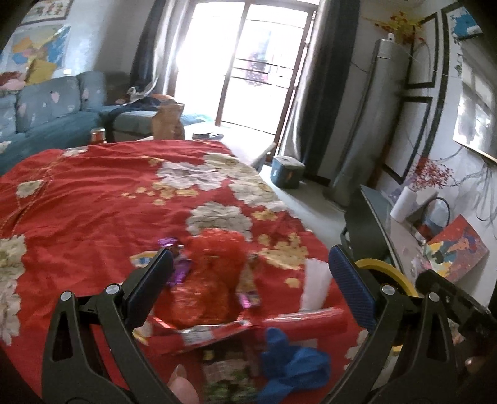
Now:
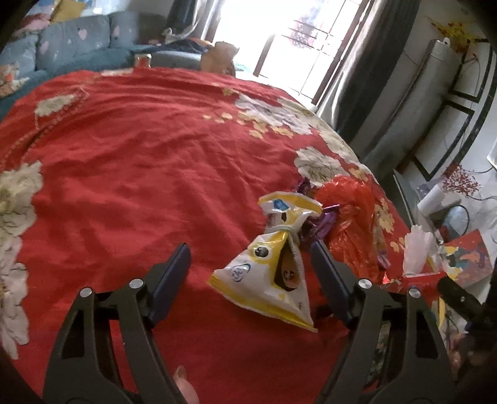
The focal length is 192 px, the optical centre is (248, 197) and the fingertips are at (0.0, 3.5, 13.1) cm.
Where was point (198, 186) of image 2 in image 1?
[103, 251]
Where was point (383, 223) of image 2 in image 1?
[285, 260]
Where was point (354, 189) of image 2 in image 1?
[212, 240]
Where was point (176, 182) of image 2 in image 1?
[93, 249]
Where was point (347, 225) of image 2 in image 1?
[196, 275]
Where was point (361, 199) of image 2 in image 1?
[220, 248]
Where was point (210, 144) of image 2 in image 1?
[118, 219]
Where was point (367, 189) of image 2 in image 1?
[236, 236]
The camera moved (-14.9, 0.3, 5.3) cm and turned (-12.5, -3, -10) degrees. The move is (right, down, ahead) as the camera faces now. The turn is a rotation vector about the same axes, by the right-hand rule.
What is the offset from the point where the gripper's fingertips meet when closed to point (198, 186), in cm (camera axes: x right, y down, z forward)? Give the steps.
In image 1: (103, 251)
Lens distortion: too large to triangulate
Depth ~ 16.6 cm
Right of the camera = (x - centre x) * depth / focal length = (198 - 248) * 16.6 / 192 = -4.3 cm
Down from the camera = (y - centre y) * depth / focal length = (186 - 197) * 16.6 / 192 = -1.0 cm
From the fingertips = (right, down, depth) - fingertips = (-4.3, -1.0, 16.6) - (0.0, 3.5, 13.1) = (-4.3, -4.5, 3.5) cm
Between the fingers? no
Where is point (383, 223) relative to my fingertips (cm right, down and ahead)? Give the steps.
In image 1: (285, 260)
Lens distortion: too large to triangulate
Depth ~ 25.0 cm
Right of the camera ~ 21.7 cm
Down from the camera ~ 4.1 cm
From the fingertips = (right, down, depth) - fingertips = (21.7, 4.1, 25.0) - (0.0, 3.5, 13.1) = (21.7, 0.6, 11.9) cm
Between the fingers? no
